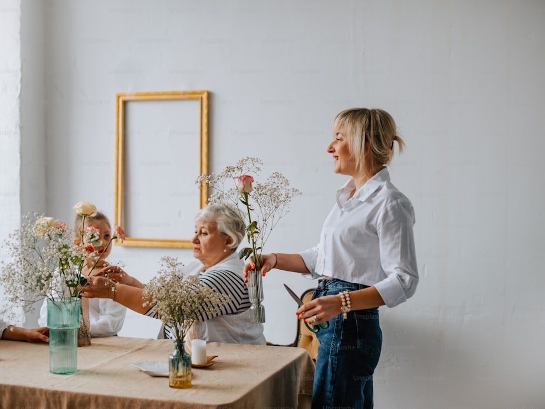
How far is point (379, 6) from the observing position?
3.53 metres

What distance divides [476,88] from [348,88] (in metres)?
0.73

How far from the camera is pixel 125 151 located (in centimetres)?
404

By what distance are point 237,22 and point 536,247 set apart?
224cm

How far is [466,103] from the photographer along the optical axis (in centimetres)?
342

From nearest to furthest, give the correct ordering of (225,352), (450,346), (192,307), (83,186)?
(192,307) < (225,352) < (450,346) < (83,186)

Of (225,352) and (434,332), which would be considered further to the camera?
(434,332)

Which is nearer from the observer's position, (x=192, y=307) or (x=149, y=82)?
(x=192, y=307)

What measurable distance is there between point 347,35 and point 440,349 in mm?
1926

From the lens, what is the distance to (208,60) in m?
3.84

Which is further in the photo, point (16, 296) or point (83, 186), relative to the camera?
point (83, 186)

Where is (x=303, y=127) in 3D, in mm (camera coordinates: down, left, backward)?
(-471, -190, -3672)

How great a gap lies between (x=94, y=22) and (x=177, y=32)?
25.3 inches

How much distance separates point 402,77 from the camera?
3.50m

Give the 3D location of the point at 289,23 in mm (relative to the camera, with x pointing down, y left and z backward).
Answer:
(-1117, -108, -3697)

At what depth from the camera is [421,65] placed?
11.4ft

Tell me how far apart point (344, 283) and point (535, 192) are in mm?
1671

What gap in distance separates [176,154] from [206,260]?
4.19 ft

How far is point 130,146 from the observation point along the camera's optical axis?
4.02 m

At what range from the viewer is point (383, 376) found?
354cm

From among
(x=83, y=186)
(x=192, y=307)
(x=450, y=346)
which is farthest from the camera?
(x=83, y=186)

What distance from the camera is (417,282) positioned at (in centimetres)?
209

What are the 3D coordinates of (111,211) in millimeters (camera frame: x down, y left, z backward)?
(48, 1095, -4055)
